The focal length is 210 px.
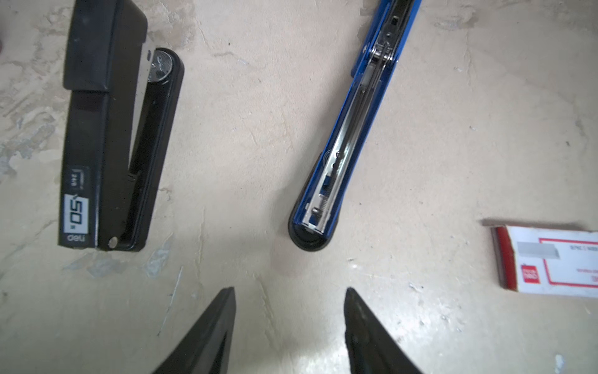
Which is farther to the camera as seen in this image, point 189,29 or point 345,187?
point 189,29

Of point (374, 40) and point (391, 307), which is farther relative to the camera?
point (374, 40)

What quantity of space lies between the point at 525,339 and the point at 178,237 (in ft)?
0.778

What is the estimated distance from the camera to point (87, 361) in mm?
129

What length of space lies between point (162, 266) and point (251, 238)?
6.2cm

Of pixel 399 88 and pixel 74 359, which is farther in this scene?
pixel 399 88

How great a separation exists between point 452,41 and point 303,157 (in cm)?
17.4

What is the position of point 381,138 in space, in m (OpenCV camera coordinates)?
(0.075, -0.032, 0.166)

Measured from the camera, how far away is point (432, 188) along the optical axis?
15.7 cm

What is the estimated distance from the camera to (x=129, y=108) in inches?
5.14

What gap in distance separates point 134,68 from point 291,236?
142mm

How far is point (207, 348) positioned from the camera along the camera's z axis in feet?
0.216

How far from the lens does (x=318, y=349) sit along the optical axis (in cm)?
13.1

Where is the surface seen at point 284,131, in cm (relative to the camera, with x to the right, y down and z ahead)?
(-0.2, -3.7, 16.7)

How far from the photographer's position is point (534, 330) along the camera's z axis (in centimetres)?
13.6

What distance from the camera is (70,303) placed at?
136 mm

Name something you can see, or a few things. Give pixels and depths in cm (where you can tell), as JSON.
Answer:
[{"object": "beige counter", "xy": [437, 146], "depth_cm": 16.6}, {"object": "blue stapler", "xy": [349, 129], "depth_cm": 15.3}, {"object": "black stapler", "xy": [106, 129], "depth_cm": 11.7}, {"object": "staple box", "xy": [550, 262]}]

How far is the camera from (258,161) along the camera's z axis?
0.161m
